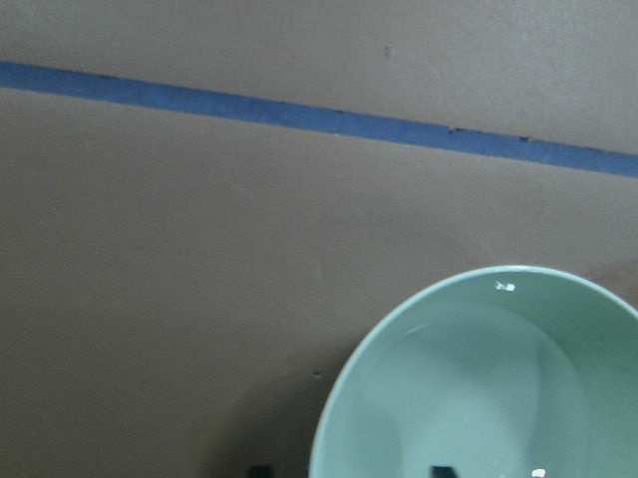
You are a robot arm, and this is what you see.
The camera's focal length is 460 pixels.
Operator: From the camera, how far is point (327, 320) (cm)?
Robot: That's 16.8 cm.
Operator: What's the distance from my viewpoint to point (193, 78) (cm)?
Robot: It's about 17.1 cm away.
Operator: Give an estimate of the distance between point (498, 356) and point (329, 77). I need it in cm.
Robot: 12.2 cm
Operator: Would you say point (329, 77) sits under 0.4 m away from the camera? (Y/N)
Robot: Y
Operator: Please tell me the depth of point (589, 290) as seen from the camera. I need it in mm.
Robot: The depth is 158 mm.
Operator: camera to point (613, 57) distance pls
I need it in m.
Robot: Roughly 0.196 m from the viewpoint.
